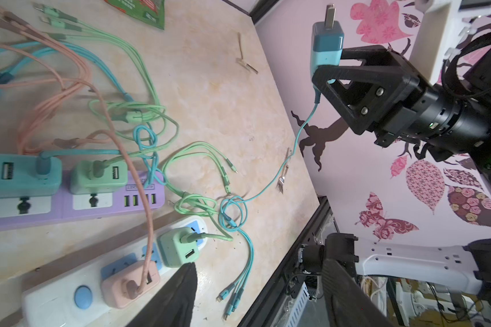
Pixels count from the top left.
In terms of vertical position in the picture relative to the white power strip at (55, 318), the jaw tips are further up.
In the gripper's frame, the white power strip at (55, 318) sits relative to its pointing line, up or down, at 106 mm down.
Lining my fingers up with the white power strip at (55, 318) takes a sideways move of 181 mm left.
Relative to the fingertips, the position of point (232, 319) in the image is lower.
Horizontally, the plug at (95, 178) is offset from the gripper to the left.
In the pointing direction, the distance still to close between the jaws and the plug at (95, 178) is 97 mm.
